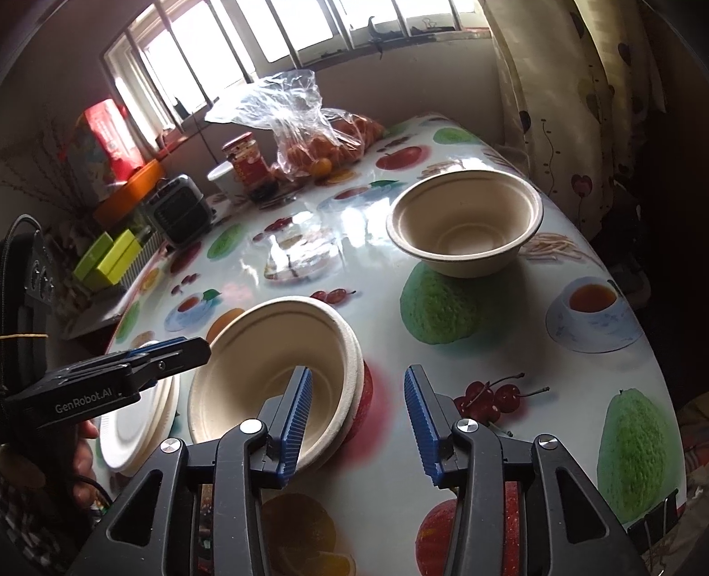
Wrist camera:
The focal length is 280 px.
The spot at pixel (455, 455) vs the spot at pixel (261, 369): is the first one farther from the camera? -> No
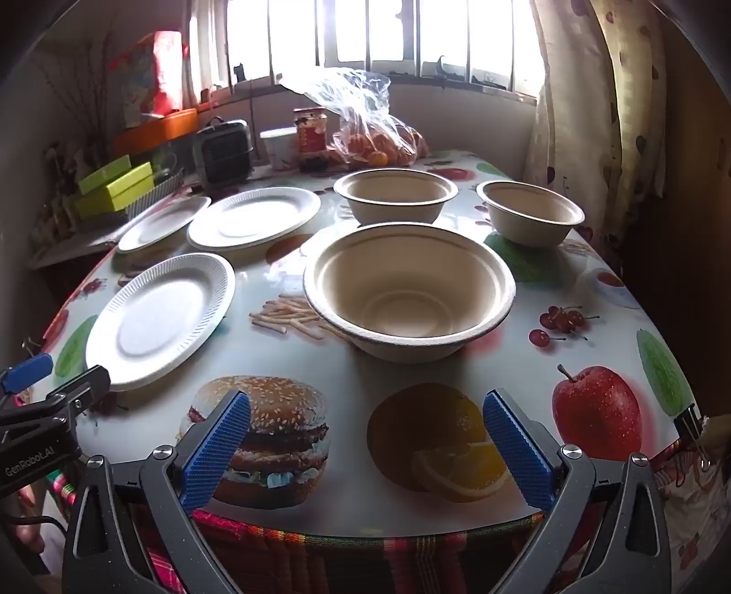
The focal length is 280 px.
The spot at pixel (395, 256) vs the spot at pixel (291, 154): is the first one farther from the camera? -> No
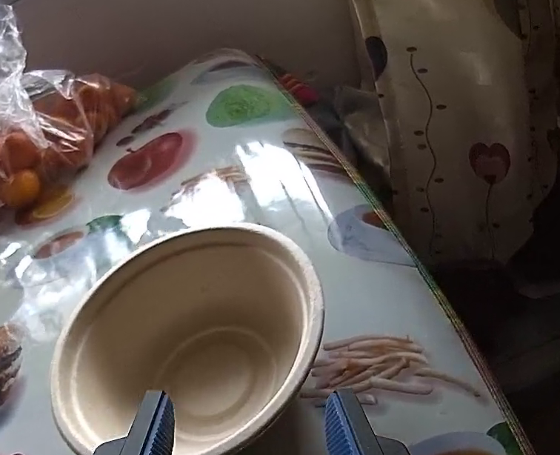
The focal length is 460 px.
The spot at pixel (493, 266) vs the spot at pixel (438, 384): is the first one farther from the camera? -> Yes
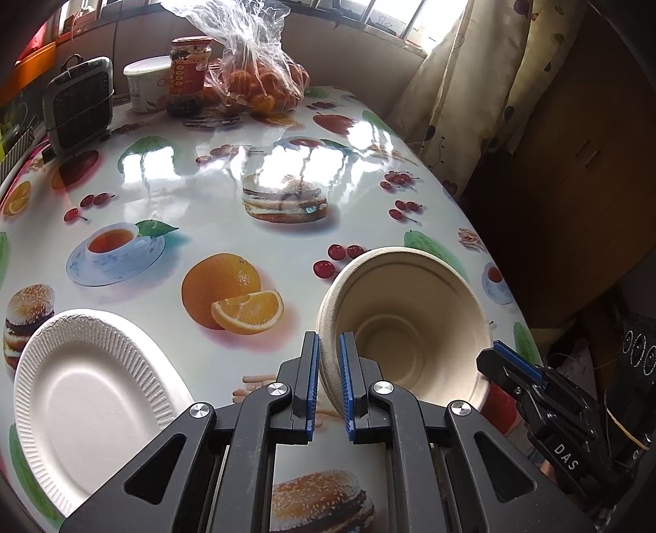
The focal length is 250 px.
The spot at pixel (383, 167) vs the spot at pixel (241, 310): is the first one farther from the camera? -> Yes
